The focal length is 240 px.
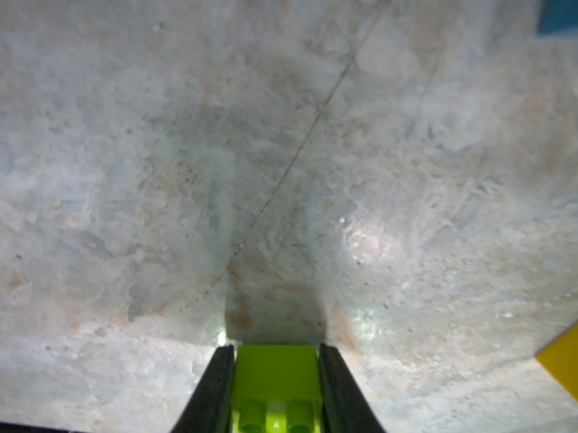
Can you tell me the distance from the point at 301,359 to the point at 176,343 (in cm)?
5.3

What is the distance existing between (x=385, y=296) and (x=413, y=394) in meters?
0.06

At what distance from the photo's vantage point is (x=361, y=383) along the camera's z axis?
11.0cm

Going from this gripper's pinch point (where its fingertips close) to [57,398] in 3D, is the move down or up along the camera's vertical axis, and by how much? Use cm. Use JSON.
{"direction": "down", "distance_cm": 3.1}

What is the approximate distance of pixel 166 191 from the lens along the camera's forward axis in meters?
0.07

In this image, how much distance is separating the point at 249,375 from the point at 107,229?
0.07 meters

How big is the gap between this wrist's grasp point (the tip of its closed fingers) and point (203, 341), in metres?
0.03

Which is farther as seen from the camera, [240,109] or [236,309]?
[236,309]

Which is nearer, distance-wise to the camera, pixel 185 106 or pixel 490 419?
pixel 185 106

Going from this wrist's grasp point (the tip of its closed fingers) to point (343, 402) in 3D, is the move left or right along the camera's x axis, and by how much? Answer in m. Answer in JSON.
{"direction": "right", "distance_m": 0.020}

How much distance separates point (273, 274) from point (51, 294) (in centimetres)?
8.5

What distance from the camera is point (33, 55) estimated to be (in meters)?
0.06

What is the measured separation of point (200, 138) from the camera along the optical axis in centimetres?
6.7

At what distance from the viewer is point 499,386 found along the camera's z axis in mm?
113

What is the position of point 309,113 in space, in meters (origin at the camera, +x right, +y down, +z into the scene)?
(0.005, -0.026, 0.065)

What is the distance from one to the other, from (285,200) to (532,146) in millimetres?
69

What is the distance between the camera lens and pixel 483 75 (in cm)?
6.4

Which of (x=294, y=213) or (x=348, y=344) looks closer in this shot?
(x=294, y=213)

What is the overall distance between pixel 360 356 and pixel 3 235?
0.14 m

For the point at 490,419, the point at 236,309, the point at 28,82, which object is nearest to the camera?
the point at 28,82

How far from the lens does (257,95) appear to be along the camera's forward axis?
0.207ft

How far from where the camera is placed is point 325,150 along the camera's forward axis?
69 millimetres

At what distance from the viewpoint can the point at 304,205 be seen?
0.08 meters

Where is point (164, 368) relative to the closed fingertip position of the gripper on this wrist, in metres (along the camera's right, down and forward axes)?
(-0.049, 0.011, 0.009)

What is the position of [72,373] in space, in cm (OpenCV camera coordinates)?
(-9.9, 6.7, 10.4)

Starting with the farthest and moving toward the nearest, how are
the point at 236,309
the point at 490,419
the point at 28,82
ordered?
the point at 490,419 → the point at 236,309 → the point at 28,82

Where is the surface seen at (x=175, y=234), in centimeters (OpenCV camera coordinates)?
(-3.7, 0.6, 7.8)
